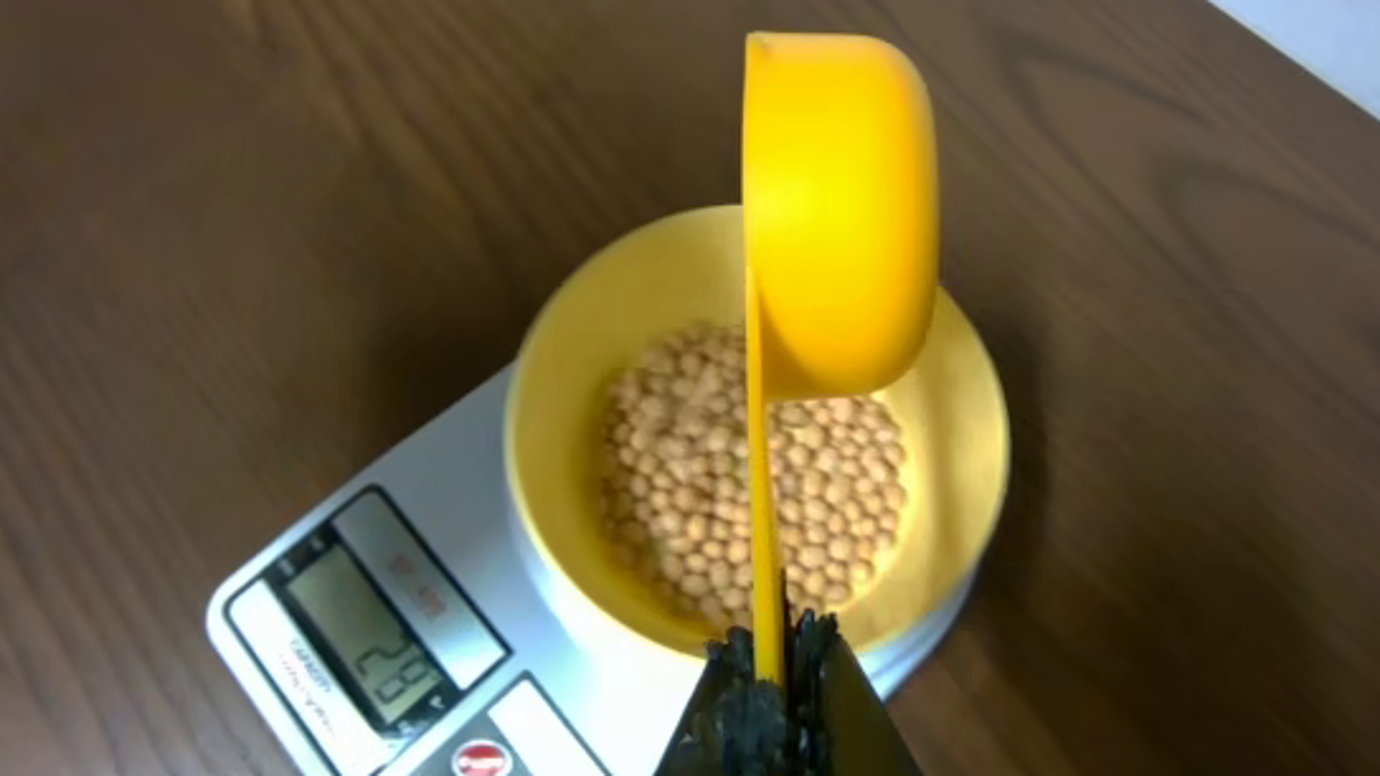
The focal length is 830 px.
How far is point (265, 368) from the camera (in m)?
0.277
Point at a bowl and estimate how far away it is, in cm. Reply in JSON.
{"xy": [658, 282], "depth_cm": 22.2}
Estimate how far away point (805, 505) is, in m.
0.226
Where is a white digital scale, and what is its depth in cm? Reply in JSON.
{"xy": [468, 706], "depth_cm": 22.4}
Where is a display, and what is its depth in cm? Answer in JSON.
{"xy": [384, 658], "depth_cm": 22.8}
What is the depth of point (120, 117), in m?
0.310
